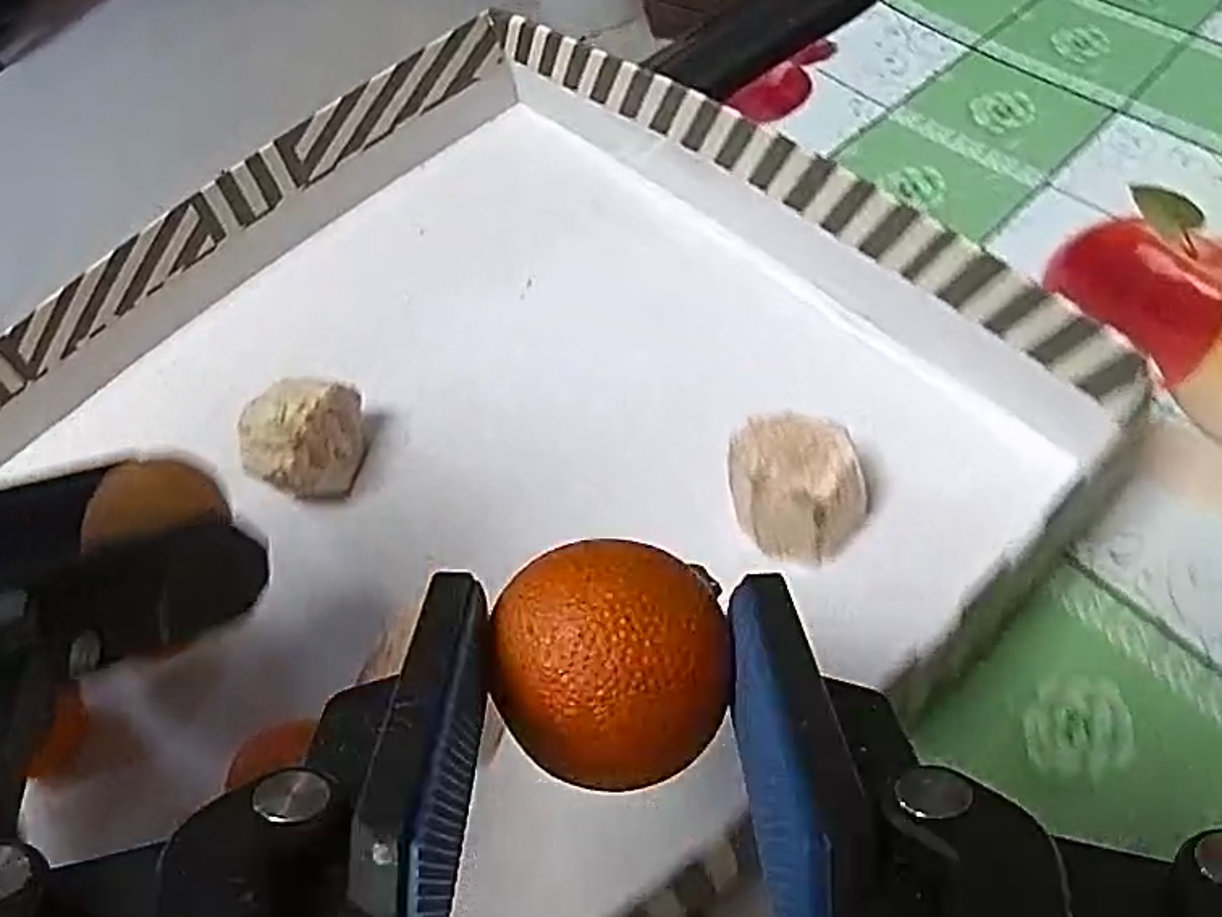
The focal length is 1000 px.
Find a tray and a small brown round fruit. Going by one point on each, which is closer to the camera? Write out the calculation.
Tray: at (558, 266), depth ≈ 26.9 cm
Small brown round fruit: at (611, 646), depth ≈ 10.8 cm
Comparison: 10.8 < 26.9
Closer to the camera: small brown round fruit
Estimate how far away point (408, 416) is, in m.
0.245
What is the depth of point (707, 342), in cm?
24.0
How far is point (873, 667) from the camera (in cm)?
17.8
